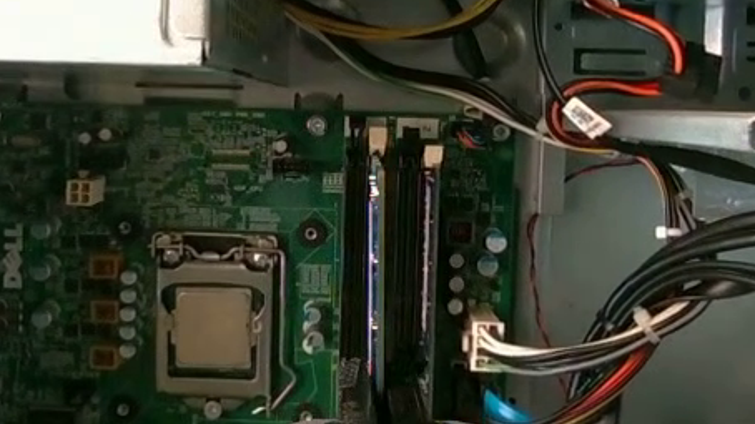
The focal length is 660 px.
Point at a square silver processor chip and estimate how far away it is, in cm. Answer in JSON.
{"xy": [212, 316], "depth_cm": 25.9}
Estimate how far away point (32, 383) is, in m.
0.268
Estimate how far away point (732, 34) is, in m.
0.263
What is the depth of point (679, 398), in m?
0.287
